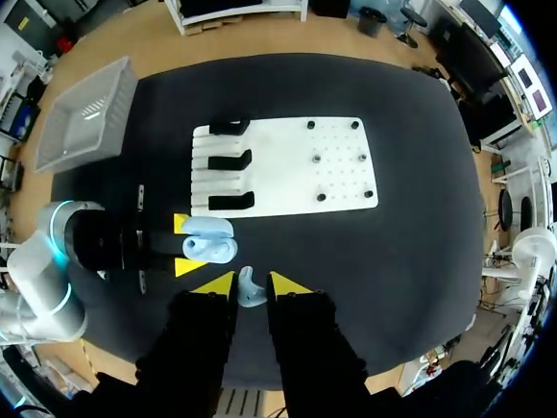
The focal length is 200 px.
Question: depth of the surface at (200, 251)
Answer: 17.5 centimeters

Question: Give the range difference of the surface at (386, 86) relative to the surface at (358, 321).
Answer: 5.2 centimeters

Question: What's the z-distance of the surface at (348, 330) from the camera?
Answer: 28.4 centimeters

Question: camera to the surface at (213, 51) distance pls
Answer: 118.0 centimeters

